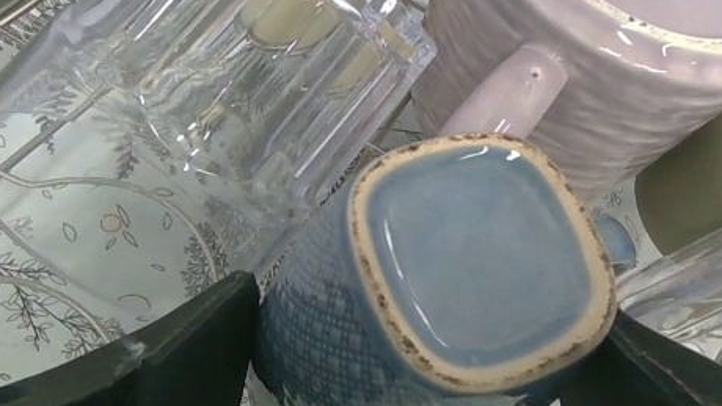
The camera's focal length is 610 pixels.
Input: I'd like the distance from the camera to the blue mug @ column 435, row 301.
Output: 92 millimeters
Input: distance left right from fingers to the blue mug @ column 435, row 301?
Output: right: 7 millimeters
